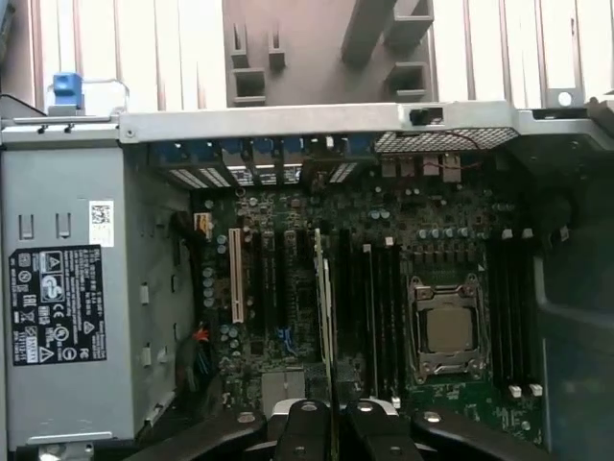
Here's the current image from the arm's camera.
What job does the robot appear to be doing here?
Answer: It seems to be inserting or removing a thin board inside an open computer.
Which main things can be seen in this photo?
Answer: Open computer case, circuit board, processor, slots, power supply, gripper.
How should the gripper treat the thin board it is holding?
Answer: Hold it gently by its edges and keep it upright, without bending it.
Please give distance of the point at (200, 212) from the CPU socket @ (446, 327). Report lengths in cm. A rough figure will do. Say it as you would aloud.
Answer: twenty-five centimetres
